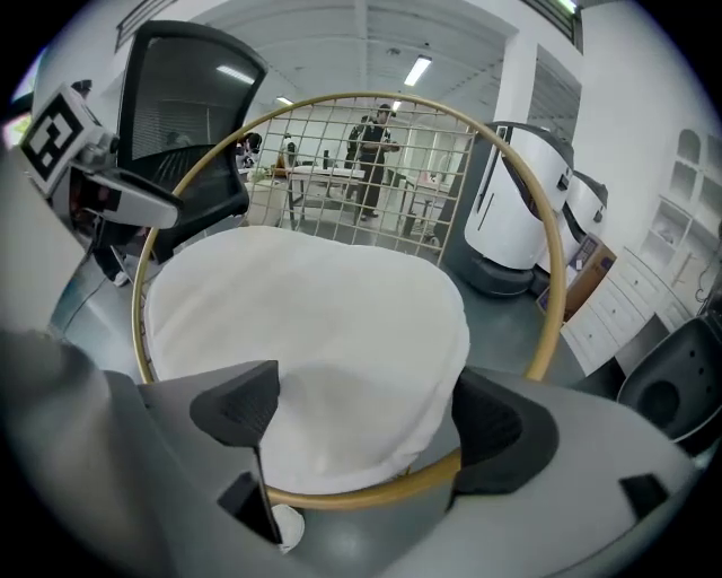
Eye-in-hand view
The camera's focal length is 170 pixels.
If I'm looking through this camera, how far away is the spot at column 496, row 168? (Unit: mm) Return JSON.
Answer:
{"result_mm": 710}
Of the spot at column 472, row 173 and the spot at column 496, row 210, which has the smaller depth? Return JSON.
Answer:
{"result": "spot at column 496, row 210"}
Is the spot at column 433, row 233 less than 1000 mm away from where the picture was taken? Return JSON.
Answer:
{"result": false}
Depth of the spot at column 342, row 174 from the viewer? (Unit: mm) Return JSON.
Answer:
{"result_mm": 1341}
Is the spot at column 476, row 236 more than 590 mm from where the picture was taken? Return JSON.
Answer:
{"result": true}
